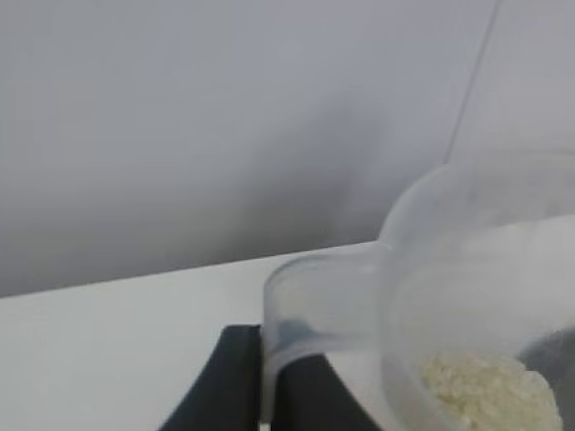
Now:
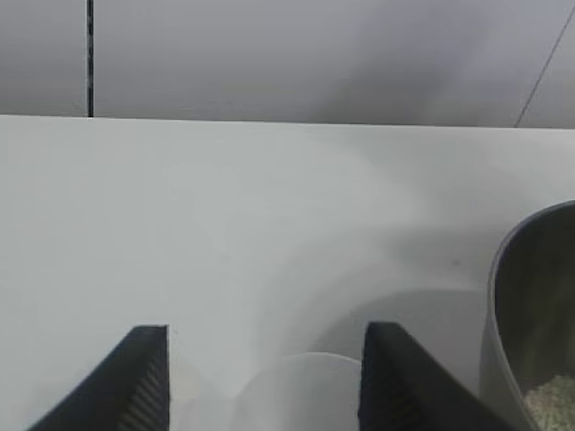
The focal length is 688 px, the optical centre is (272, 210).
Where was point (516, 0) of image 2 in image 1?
[408, 108]
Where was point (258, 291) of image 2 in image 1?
out of view
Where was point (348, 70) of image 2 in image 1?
[248, 198]
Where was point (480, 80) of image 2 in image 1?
[384, 191]
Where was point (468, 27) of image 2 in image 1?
[365, 140]
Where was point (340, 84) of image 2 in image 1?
[241, 215]
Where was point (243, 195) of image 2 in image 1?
[153, 373]
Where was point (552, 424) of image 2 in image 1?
out of view
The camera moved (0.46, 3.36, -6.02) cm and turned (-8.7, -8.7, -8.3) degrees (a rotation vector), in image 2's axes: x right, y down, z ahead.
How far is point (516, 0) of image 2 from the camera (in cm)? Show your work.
Same point in image 1: (408, 108)
Lens distortion: small
Without the rotation = (408, 108) rotated by (8.7, 8.7, 8.3) degrees = (550, 21)
Disparity in x = 550 − 516 = 34 px
Pixels from centre = 550 − 272 = 278 px
Depth = (focal length × move right − pixels from centre × move ahead) ÷ disparity = (688 × 0.46 − 278 × (-6.02)) ÷ 34 = (316.48 − (-1673.56)) ÷ 34 = 1990.04 ÷ 34 = 58.5 cm
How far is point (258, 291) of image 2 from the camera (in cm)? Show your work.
Same point in image 1: out of view, so can't triangulate
Depth ≈ 38.3 cm
